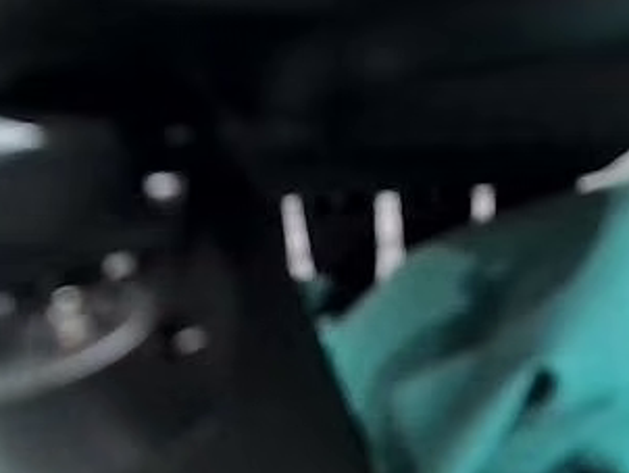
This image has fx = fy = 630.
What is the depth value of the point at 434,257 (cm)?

9.9 centimeters.

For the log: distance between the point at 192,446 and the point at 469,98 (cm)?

4.1 centimeters.

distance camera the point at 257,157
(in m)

0.063 meters.

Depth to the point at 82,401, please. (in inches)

2.2 inches.

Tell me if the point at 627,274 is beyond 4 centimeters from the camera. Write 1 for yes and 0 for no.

1

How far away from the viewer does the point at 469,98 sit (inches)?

2.3 inches.

